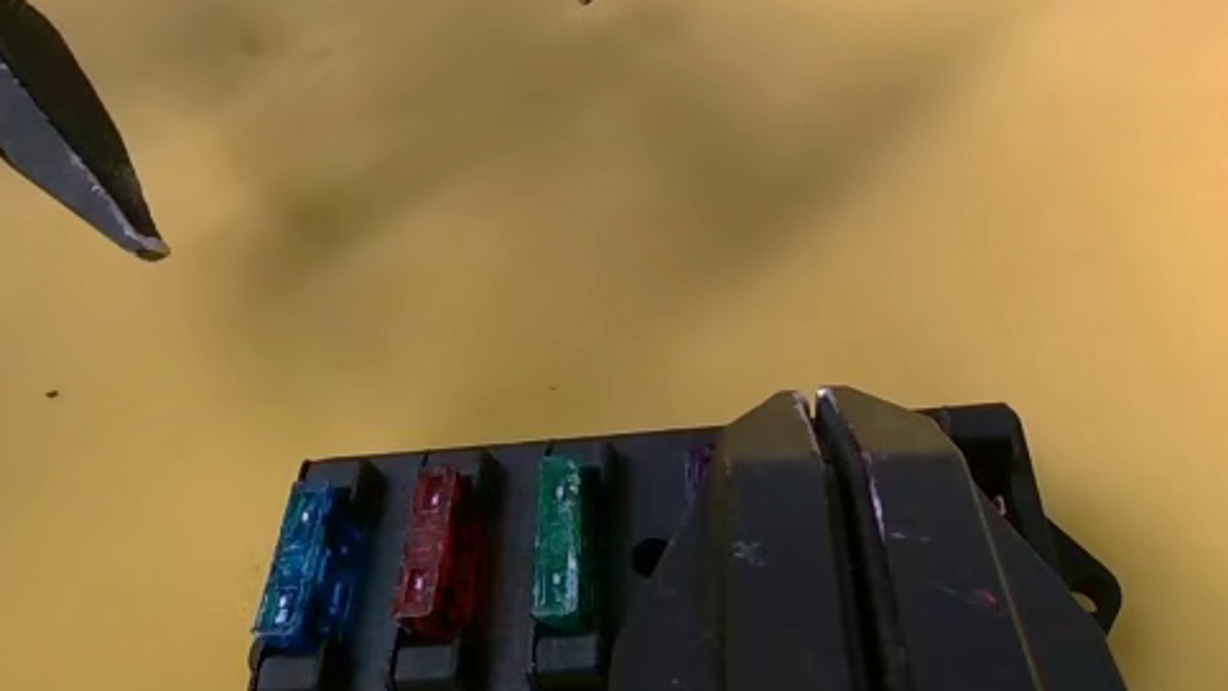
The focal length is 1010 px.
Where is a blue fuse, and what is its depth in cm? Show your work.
Position in the image: (304, 610)
Opposite edges: (292, 650), (338, 488)
Size in pixels = √((338 - 292)² + (650 - 488)²) = 168 px
Physical size ≈ 2.0 cm
Distance from the camera = focal length × physical size / size in pixels = 1010 × 2.0 / 168 = 12.0 cm
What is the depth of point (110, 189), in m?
0.136
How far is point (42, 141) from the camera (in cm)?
13.3
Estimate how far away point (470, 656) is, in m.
0.110
